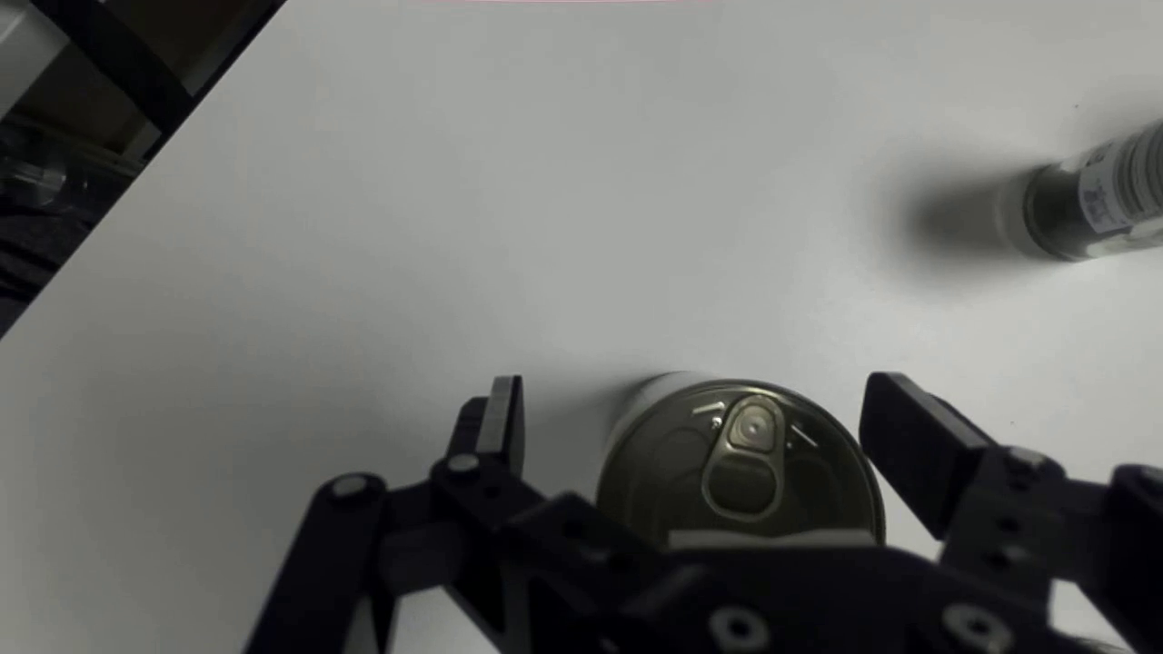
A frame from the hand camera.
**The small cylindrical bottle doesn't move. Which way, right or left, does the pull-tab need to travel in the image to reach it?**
right

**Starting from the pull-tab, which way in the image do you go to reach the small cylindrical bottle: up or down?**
up

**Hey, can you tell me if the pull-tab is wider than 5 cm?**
no

